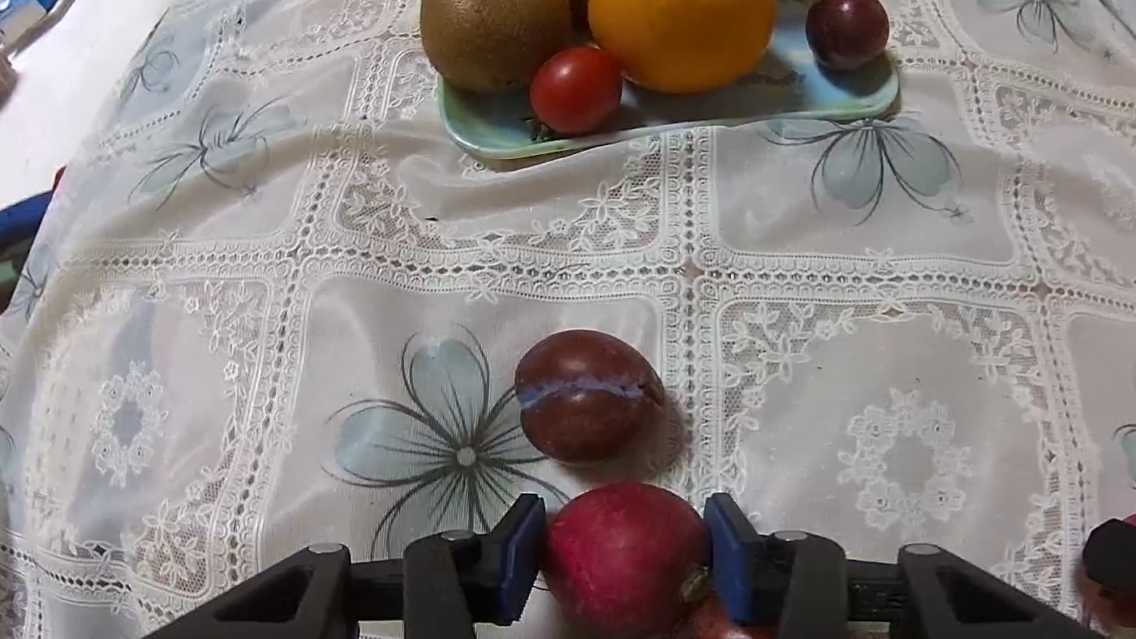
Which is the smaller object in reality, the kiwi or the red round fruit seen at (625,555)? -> The red round fruit
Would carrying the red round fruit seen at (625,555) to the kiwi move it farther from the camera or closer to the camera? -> Farther
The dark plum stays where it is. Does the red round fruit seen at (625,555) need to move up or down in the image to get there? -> Up
